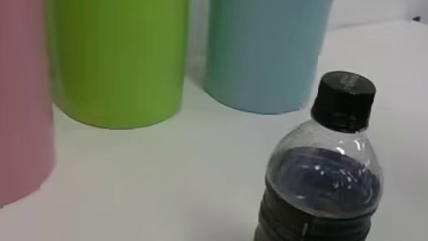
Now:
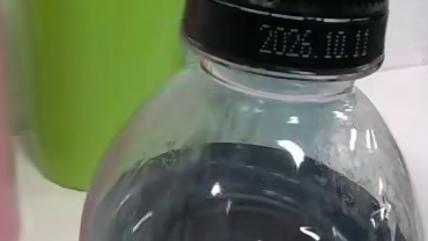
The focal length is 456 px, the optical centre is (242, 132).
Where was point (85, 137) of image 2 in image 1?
[103, 81]
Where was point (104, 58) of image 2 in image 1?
[120, 14]
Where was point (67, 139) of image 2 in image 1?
[88, 83]
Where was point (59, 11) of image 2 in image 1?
out of view
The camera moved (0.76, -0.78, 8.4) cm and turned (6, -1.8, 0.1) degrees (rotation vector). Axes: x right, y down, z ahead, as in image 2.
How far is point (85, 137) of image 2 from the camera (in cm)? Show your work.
In image 1: (103, 81)
Lens distortion: small
With the camera's turn undone = (103, 81) rotated by (-6, 1.8, -0.1) degrees = (119, 129)
Parallax in x = 119 − 85 = 34 px
Pixels from centre = 119 − 242 = -123 px
Depth = (focal length × move right − pixels from centre × move ahead) ÷ parallax = (456 × 0.76 − (-123) × 8.4) ÷ 34 = (346.56 − (-1033.2)) ÷ 34 = 1379.76 ÷ 34 = 40.6 cm
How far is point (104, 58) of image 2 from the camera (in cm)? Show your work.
In image 1: (120, 14)
Lens distortion: small
With the camera's turn undone = (120, 14) rotated by (-6, 1.8, -0.1) degrees = (137, 65)
Parallax in x = 137 − 104 = 33 px
Pixels from centre = 137 − 242 = -105 px
Depth = (focal length × move right − pixels from centre × move ahead) ÷ parallax = (456 × 0.76 − (-105) × 8.4) ÷ 33 = (346.56 − (-882)) ÷ 33 = 1228.56 ÷ 33 = 37.2 cm
